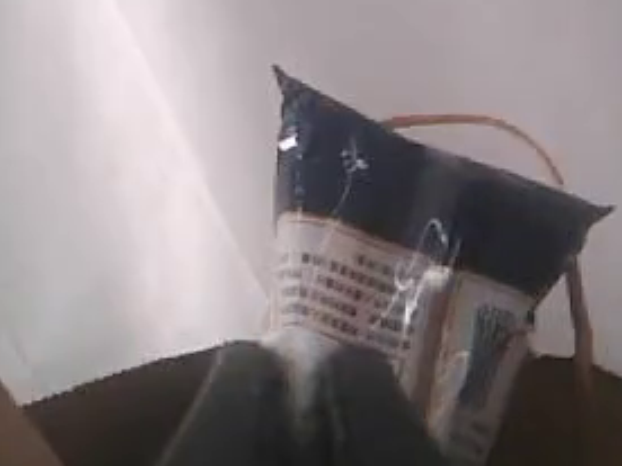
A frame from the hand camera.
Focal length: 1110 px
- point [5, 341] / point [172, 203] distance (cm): 13.8
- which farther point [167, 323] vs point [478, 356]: point [167, 323]
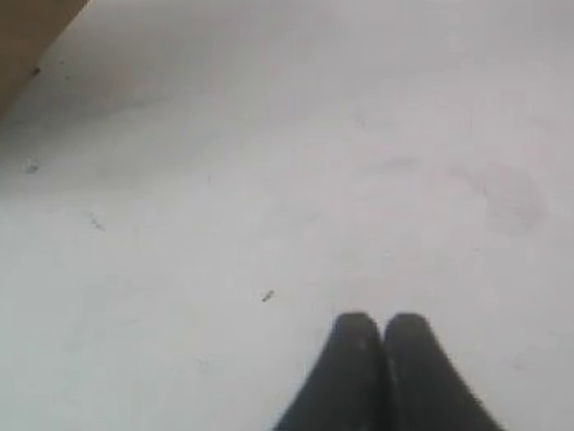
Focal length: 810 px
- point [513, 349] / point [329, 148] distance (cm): 16.3
